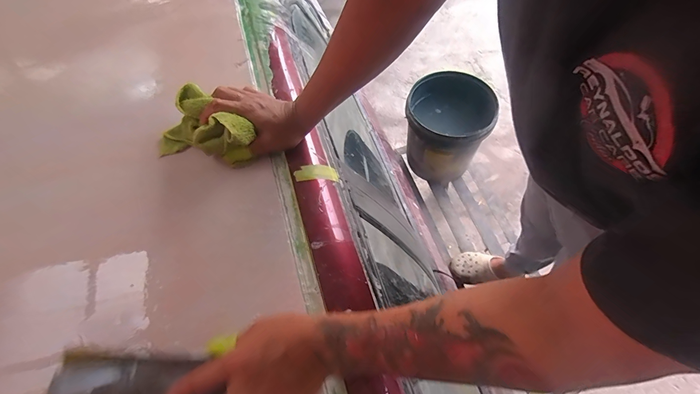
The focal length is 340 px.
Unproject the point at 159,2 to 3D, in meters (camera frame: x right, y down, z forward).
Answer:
(-0.425, -0.434, 0.755)

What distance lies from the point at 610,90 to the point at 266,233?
373mm

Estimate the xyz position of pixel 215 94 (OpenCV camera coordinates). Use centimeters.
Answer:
(-18.6, -14.2, 46.8)

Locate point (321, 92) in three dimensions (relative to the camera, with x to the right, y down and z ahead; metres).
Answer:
(-0.037, -0.138, 0.448)

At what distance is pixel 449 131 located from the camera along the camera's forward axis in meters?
1.346

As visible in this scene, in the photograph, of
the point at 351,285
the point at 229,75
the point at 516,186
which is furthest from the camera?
the point at 516,186

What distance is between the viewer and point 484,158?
93.65 inches

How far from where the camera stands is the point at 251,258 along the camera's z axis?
425 mm

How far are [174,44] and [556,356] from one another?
0.777 meters

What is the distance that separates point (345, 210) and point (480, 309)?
0.257 metres

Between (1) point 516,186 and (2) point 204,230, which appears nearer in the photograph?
(2) point 204,230

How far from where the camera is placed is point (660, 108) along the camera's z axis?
0.516 ft

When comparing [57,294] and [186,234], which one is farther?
[57,294]

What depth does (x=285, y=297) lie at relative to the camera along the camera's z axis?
1.312 ft

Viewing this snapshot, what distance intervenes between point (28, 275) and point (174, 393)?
3.883ft

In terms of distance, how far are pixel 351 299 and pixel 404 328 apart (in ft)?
0.406

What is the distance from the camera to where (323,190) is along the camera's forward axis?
0.482m

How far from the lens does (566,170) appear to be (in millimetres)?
282

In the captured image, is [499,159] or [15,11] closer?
[15,11]

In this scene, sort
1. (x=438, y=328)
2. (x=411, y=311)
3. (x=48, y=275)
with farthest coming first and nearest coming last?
1. (x=48, y=275)
2. (x=411, y=311)
3. (x=438, y=328)

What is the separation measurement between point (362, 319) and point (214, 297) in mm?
189

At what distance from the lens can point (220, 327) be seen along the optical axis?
374 millimetres

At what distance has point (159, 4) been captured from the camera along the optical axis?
0.754 m
